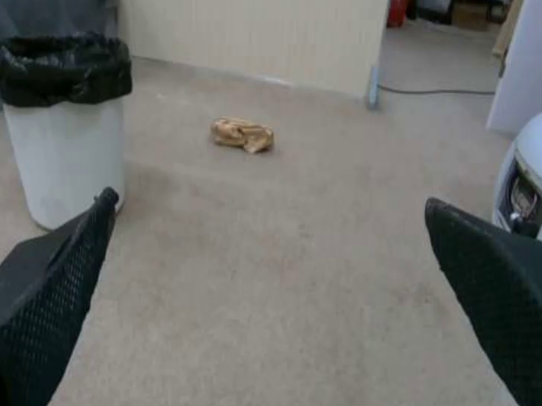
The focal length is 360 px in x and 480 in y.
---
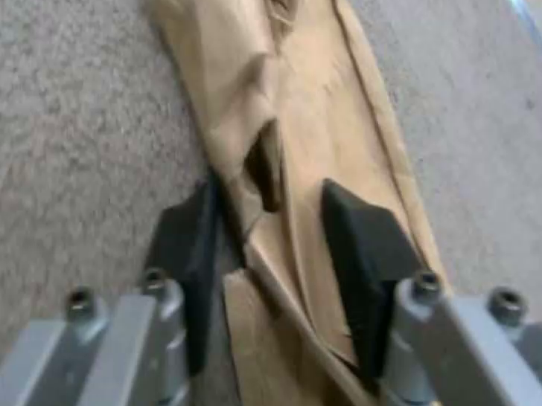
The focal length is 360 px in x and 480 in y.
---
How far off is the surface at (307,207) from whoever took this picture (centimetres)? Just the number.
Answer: 14.1
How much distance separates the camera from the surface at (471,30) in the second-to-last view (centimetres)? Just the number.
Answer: 392.5
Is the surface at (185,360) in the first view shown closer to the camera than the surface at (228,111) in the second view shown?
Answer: No
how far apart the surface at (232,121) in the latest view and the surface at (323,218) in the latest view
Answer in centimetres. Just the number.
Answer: 4.4
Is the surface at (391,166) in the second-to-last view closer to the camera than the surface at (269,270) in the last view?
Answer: No
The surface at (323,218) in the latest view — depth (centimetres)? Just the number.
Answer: 13.9
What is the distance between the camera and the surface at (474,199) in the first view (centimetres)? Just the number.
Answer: 100.3
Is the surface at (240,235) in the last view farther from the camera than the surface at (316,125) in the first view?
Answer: No
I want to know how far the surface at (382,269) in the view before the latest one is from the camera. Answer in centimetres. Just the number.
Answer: 72.7
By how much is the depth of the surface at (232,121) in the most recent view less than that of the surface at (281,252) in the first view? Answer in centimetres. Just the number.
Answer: 58.9
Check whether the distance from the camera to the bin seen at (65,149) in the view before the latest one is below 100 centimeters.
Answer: Yes
